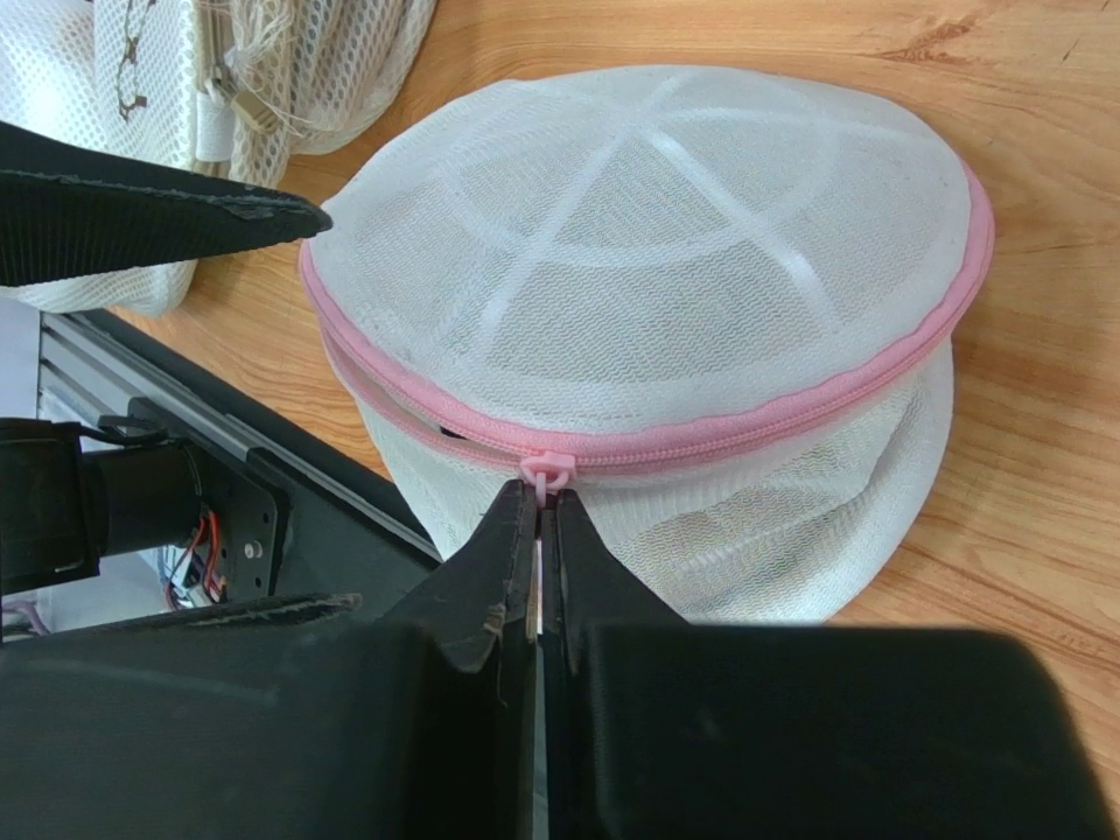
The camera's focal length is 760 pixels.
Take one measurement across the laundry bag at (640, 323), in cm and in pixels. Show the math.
Real span ≈ 16.6 cm
Edges: (305, 245), (951, 397)
Span in the image = √((951 − 305)² + (397 − 245)²) = 664 px
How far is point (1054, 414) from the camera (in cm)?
19.0
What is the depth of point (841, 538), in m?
0.189
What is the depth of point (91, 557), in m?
0.401
